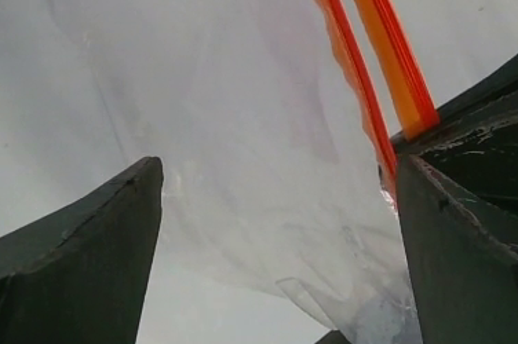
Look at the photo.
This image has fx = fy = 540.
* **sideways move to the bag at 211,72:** Left 49 millimetres
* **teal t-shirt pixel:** Teal t-shirt not found
